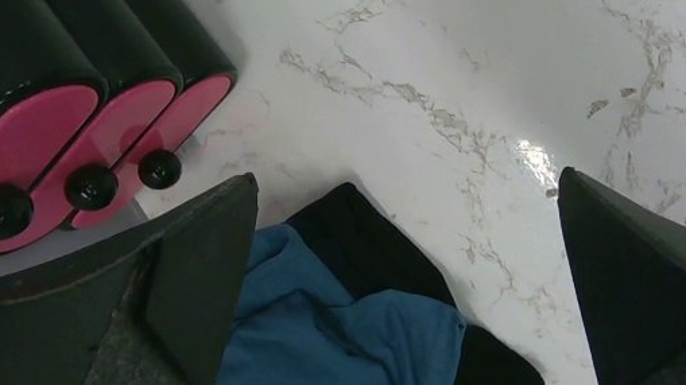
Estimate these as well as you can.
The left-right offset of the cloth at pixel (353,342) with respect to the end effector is 0.036 meters left.
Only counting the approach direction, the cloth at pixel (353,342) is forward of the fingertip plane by 0.026 meters.
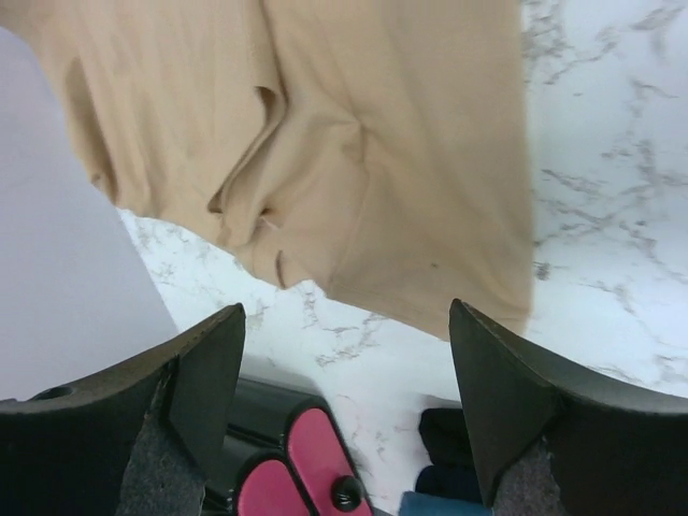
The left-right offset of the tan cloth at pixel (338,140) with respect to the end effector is 0.005 meters left.
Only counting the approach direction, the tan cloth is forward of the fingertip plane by 0.116 meters.
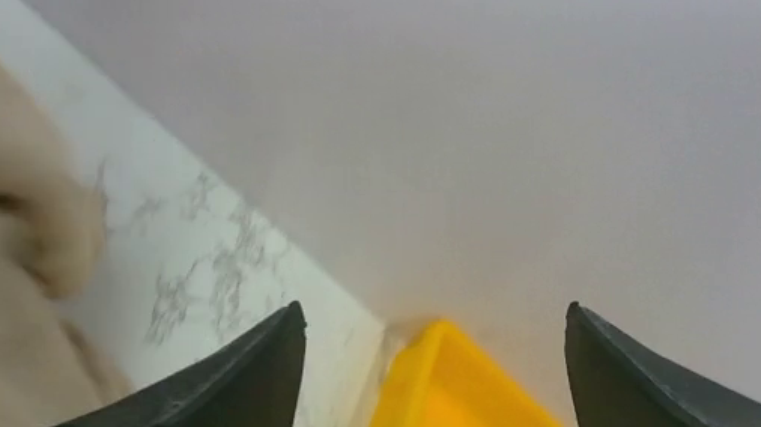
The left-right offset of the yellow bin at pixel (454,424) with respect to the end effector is 0.016 meters right.
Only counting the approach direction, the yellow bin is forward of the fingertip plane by 0.145 meters.
